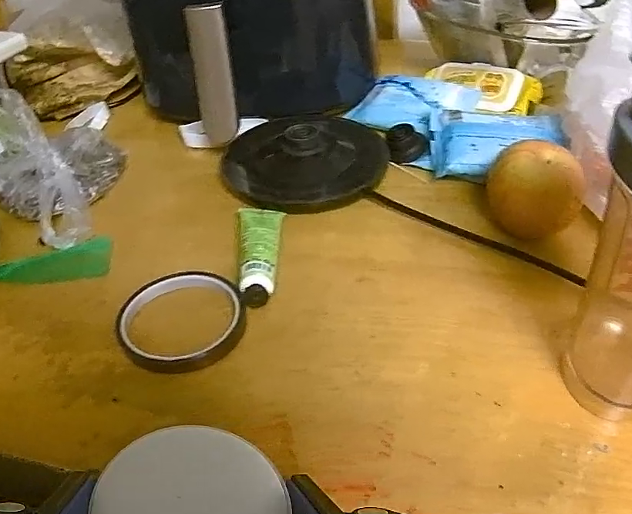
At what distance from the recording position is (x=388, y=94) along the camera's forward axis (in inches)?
21.91

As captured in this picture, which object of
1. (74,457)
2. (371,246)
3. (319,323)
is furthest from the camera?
(371,246)

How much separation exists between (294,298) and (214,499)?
0.278 meters

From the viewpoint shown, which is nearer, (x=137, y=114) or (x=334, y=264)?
(x=334, y=264)

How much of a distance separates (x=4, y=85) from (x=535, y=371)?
1.822ft

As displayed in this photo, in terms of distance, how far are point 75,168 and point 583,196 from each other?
435 millimetres

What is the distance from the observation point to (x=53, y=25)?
24.91 inches

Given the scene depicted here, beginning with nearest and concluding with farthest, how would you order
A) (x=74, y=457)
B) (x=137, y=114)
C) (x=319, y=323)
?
(x=74, y=457)
(x=319, y=323)
(x=137, y=114)

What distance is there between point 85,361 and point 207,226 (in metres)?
0.152

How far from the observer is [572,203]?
0.391 m

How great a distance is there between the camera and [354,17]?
21.16 inches

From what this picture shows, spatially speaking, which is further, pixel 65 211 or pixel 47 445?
pixel 65 211

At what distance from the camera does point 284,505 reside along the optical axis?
0.117 m

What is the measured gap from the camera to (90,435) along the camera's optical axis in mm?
316

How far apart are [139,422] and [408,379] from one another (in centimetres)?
16.1

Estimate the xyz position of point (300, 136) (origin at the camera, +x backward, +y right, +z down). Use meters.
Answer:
(-0.490, -0.011, -0.102)

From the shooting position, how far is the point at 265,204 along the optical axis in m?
0.464

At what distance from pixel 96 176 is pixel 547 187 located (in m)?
0.389

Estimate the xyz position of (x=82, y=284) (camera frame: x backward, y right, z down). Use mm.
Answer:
(-421, -177, 19)

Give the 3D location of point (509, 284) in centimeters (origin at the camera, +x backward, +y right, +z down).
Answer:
(-39.0, 13.5, 1.5)

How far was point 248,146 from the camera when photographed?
0.517m

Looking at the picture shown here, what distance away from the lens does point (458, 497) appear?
276mm

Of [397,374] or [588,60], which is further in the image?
[588,60]
